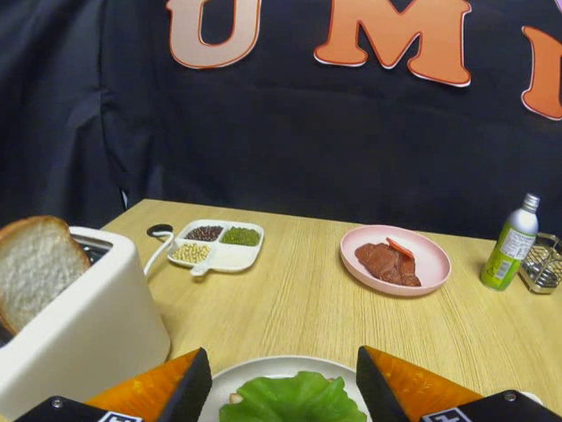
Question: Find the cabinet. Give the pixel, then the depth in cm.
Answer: No cabinet in view

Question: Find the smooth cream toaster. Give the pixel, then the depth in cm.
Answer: x=62, y=331, 13 cm

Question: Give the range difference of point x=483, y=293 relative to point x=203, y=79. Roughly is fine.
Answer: -30 cm

